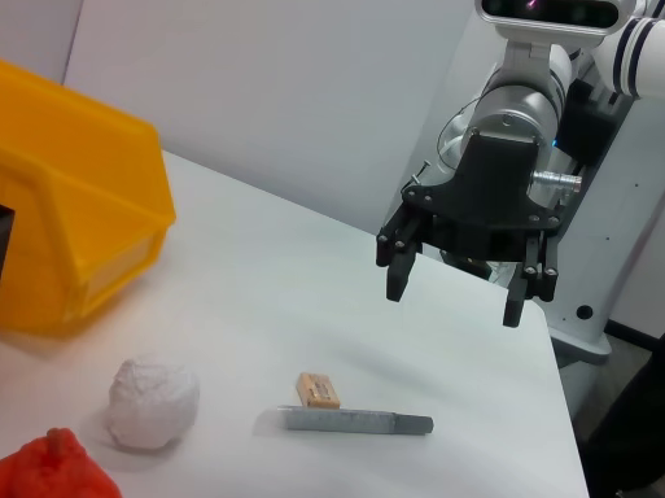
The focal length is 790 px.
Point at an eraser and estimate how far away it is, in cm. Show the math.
Location: (318, 389)
Opposite edges: (297, 389), (334, 391)
Size in pixels = √((334 − 297)² + (391 − 389)²) = 37 px
Physical size ≈ 2.6 cm
Distance from the camera = focal length × physical size / size in pixels = 790 × 2.6 / 37 = 55.5 cm
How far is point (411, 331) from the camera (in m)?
0.70
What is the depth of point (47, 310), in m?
0.47
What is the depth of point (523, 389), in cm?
67.3
